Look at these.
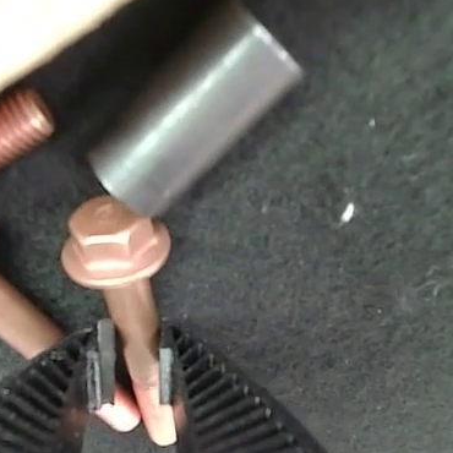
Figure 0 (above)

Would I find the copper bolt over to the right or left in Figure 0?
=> left
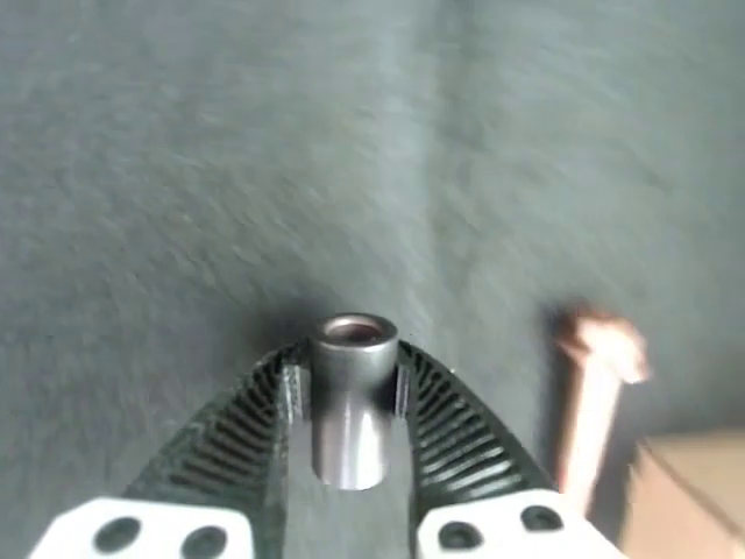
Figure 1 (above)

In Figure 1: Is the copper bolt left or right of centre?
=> right
